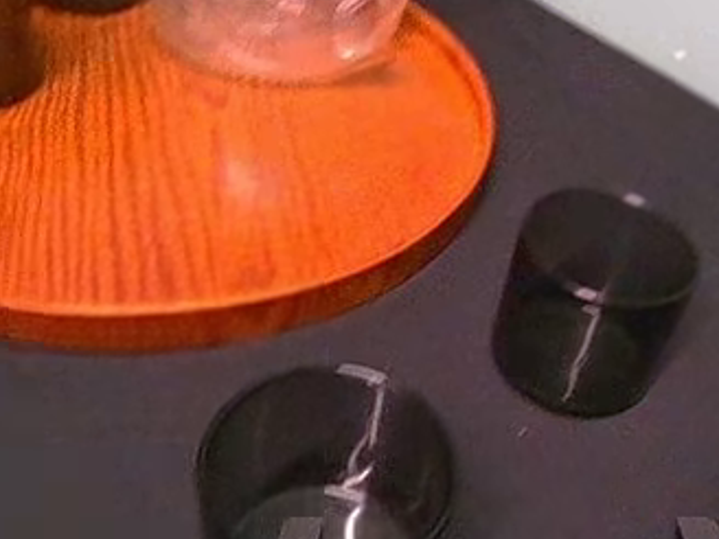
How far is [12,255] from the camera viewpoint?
341mm

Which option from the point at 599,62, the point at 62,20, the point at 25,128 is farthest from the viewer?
the point at 599,62

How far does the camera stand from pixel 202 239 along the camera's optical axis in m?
0.359

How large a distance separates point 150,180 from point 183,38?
9.6 cm

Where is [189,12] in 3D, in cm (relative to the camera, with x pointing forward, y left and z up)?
(43.6, 8.1, 12.6)

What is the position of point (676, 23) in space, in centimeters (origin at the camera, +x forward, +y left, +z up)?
(52.0, -19.7, 15.4)

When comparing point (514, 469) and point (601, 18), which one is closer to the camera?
point (514, 469)

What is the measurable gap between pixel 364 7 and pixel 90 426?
0.782 ft

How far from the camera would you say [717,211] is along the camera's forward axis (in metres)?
0.417

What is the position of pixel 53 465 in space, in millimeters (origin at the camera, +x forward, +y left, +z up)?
(278, 93, -61)

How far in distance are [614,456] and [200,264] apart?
17.4cm

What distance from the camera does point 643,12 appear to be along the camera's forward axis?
21.09 inches

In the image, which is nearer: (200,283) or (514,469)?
(514,469)

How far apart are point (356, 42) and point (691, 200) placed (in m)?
0.186

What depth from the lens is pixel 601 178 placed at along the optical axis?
42.8cm

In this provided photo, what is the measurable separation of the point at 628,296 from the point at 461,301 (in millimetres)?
67

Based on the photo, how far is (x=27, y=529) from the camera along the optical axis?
10.28 inches

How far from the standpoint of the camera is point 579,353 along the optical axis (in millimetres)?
290

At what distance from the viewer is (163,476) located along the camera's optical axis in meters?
0.278

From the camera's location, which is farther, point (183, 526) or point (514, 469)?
point (514, 469)

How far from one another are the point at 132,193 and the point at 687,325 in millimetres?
240

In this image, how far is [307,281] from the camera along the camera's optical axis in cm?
32.1

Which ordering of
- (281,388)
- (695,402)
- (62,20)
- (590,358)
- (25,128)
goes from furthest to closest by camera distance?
1. (62,20)
2. (25,128)
3. (695,402)
4. (590,358)
5. (281,388)
